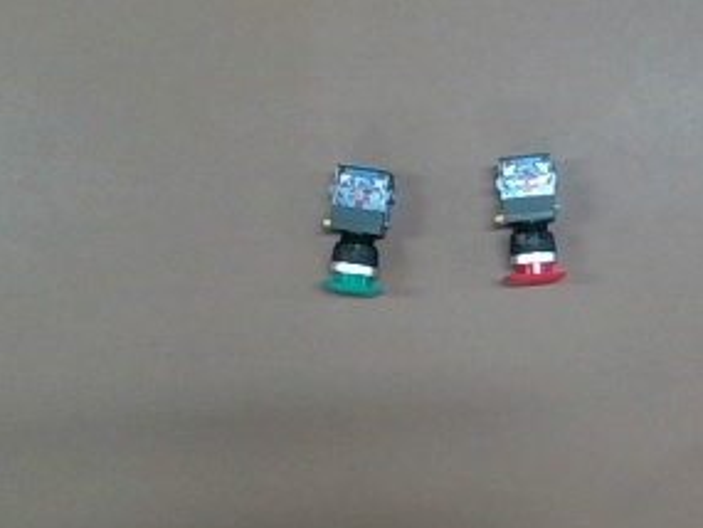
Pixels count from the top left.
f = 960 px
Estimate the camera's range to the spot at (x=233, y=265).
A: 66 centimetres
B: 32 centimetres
A
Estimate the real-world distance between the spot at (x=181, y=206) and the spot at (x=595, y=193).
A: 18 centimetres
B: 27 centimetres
B
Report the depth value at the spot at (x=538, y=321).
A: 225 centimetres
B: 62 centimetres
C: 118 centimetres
B
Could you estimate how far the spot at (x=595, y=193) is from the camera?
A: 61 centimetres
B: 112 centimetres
A
